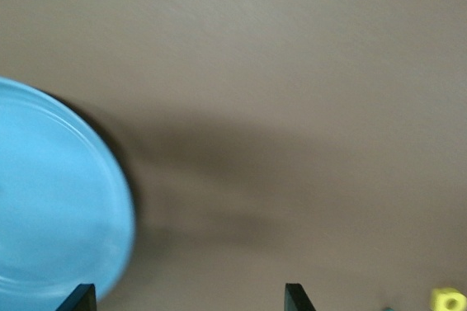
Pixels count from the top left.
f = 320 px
the blue plate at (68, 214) fingertip range (metres) = 0.143
